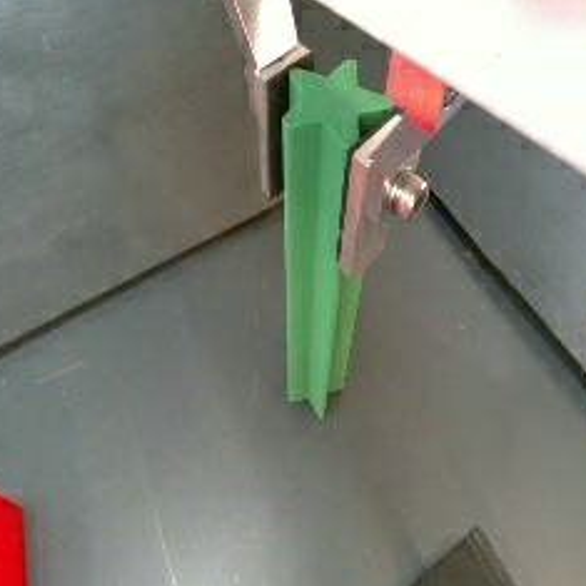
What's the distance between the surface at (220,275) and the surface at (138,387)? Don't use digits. Eight centimetres.
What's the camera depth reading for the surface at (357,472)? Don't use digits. Twenty-two centimetres.
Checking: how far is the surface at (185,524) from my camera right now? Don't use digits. Twenty-one centimetres.
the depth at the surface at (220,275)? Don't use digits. Twenty-eight centimetres.
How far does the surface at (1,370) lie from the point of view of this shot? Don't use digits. Twenty-five centimetres.
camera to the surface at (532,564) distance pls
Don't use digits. Twenty centimetres.
